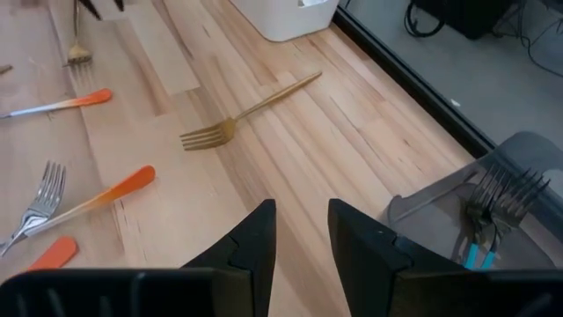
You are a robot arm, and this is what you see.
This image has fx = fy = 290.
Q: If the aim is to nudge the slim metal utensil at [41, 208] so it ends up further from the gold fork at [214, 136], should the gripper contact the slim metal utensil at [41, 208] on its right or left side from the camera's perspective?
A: right
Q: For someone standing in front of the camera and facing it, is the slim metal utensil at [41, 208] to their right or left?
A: right
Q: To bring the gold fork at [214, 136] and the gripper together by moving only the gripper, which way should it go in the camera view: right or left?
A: left
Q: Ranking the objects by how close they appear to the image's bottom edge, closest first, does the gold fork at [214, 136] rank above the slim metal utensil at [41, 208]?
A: no
